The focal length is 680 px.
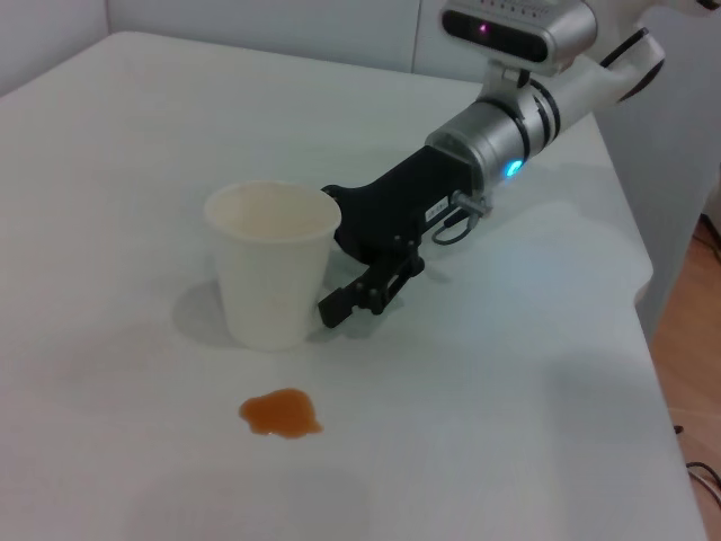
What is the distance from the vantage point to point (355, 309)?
44.3cm

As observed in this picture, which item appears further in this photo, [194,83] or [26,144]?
[194,83]

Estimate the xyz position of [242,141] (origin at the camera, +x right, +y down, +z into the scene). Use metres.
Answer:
(-0.103, -0.124, 0.644)

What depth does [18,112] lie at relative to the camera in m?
0.64

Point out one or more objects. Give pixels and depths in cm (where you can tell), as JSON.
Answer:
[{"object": "water stain", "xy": [279, 413]}, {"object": "cup", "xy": [270, 265], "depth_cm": 37.0}]

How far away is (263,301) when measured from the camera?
0.39 metres

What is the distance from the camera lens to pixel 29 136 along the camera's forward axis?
1.976 feet

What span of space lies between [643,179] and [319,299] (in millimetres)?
609

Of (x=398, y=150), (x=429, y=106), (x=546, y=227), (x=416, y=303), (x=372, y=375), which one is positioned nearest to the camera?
(x=372, y=375)

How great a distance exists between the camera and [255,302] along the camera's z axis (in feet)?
1.27

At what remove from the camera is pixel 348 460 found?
13.35 inches

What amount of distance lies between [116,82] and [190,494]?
0.55m

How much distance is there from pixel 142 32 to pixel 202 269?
552 millimetres

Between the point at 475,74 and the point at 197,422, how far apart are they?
653 millimetres

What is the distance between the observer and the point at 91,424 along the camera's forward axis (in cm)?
34.1

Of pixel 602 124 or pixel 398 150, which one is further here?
pixel 602 124

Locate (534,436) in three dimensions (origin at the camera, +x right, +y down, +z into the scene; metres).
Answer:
(0.096, 0.087, 0.366)

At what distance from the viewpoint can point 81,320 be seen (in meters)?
0.41
